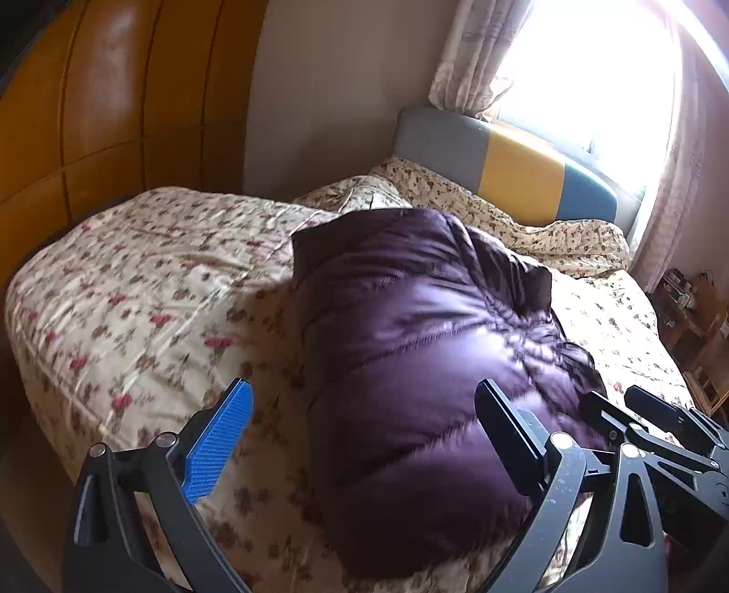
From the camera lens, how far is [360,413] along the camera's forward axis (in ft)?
0.442

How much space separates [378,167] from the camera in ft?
3.302

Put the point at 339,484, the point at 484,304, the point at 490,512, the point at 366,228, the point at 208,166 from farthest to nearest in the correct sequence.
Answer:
the point at 208,166 → the point at 366,228 → the point at 484,304 → the point at 339,484 → the point at 490,512

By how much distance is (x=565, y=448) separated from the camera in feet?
0.184

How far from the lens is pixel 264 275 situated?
0.336m

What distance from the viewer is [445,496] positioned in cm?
9.7

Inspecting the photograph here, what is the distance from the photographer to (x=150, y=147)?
714 mm

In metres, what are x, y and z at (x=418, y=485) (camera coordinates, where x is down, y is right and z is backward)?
(0.078, 0.024, -0.103)

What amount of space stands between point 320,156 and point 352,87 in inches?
16.21

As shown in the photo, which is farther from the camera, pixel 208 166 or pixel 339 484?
pixel 208 166

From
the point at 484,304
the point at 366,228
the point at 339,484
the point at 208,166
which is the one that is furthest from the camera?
the point at 208,166

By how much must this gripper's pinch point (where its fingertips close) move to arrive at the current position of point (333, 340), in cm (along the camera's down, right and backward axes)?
(-1.2, -1.9, -4.7)

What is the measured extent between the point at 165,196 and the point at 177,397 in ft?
1.864

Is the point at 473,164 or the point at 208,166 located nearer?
the point at 473,164

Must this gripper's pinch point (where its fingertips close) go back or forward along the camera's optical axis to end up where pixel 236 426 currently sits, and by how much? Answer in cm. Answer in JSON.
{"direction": "back", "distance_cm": 4.0}

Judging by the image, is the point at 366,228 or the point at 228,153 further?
the point at 228,153

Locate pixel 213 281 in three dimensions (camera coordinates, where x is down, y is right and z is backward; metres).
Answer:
(-0.029, -0.186, -0.315)

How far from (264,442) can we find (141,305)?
229 mm

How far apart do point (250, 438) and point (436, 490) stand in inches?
5.57

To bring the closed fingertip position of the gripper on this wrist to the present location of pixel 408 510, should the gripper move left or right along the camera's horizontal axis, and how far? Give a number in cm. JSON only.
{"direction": "right", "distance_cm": 2.0}

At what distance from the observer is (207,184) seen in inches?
45.98

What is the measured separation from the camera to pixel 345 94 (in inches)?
43.57

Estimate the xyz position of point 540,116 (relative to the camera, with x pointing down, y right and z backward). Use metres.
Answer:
(-0.977, 0.918, -0.998)

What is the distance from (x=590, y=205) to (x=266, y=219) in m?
1.311

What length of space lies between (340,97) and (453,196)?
0.780 meters

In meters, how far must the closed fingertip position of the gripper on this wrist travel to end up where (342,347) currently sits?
0.041

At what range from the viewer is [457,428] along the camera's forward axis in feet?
0.389
